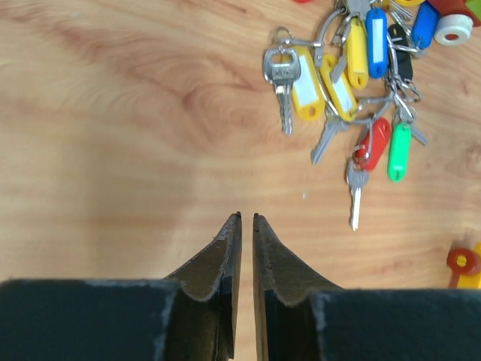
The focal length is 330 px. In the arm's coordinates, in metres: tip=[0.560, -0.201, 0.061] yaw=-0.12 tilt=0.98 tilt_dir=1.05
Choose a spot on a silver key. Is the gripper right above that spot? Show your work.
Silver key: at (282, 73)
Spot straight below the gripper: (208, 211)
Gap right in the image ~ 0.045 m
Gap up in the image ~ 0.085 m
Image right, in the arm's axes = (cos(yaw), sin(yaw)) = (cos(-0.12), sin(-0.12)) = (0.993, -0.120)
Image up, in the arm's axes = (-sin(yaw), cos(yaw)) = (0.120, 0.993)
Move = gap right * image right + gap up * image up = 0.045 * (0.993, -0.120) + 0.085 * (0.120, 0.993) = (0.055, 0.079) m
New position = tip + move = (0.560, -0.201) + (0.055, 0.079) = (0.615, -0.122) m
Distance to move = sqrt(0.055**2 + 0.079**2) = 0.096 m
Lined up (within 0.02 m)? 0.096 >= 0.02, so no
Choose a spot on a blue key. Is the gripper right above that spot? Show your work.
Blue key: at (424, 28)
Spot straight below the gripper: (208, 211)
Gap right in the image ~ 0.187 m
Gap up in the image ~ 0.147 m
Image right, in the arm's axes = (cos(yaw), sin(yaw)) = (cos(-0.12), sin(-0.12)) = (0.993, -0.120)
Image up, in the arm's axes = (-sin(yaw), cos(yaw)) = (0.120, 0.993)
Move = gap right * image right + gap up * image up = 0.187 * (0.993, -0.120) + 0.147 * (0.120, 0.993) = (0.203, 0.124) m
New position = tip + move = (0.560, -0.201) + (0.203, 0.124) = (0.763, -0.077) m
Distance to move = sqrt(0.203**2 + 0.124**2) = 0.238 m
Lined up (within 0.02 m)? 0.238 >= 0.02, so no
